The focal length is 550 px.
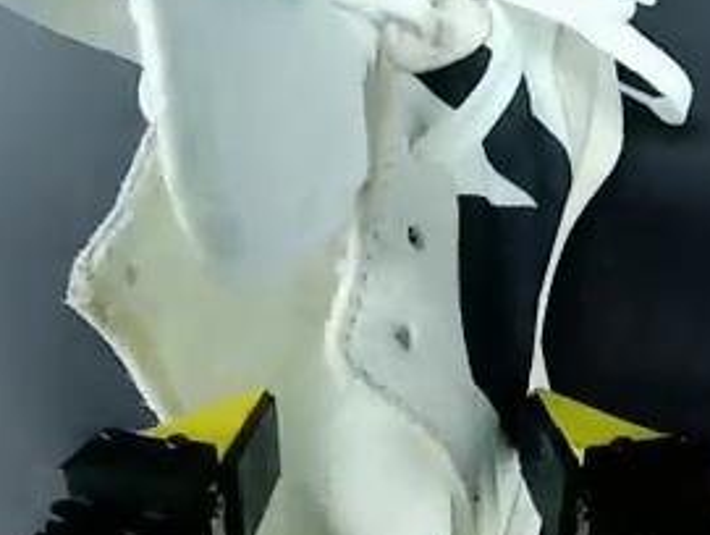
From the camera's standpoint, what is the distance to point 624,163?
0.158m

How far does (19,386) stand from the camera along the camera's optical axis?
1.009 ft

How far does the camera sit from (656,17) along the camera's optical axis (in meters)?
0.149

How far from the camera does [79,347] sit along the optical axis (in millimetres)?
272

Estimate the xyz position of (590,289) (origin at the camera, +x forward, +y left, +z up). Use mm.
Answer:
(164, -75, -9)

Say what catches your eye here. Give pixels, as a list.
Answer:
- white shoe [370,203]
- laces [664,79]

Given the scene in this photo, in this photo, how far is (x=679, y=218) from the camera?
151 mm

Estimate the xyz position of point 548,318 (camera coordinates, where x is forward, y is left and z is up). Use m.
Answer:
(0.170, -0.062, -0.018)

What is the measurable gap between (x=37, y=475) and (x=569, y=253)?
13.70 inches

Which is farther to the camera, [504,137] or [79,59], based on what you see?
[79,59]

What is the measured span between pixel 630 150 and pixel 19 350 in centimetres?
34.8

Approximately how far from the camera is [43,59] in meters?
0.288

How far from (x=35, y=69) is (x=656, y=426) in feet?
1.228

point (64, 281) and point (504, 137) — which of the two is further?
point (64, 281)

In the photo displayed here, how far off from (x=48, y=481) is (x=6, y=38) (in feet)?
0.994

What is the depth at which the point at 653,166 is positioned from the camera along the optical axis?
154 millimetres

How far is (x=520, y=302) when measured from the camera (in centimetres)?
17.1
